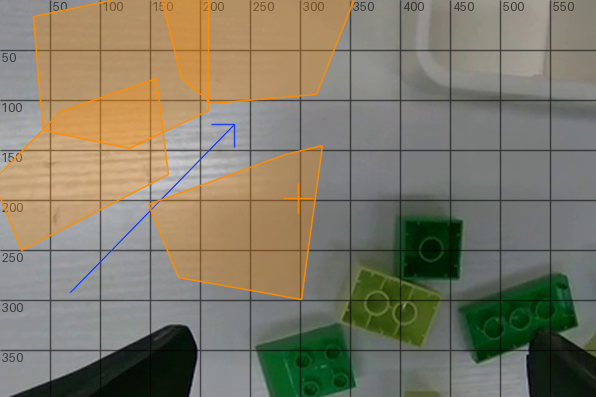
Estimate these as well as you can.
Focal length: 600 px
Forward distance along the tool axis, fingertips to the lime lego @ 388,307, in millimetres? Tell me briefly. Close to 102 mm.
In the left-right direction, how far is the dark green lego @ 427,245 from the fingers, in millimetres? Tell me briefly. Approximately 32 mm to the right.
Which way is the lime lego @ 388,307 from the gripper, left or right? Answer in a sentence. It's right for the lime lego @ 388,307.
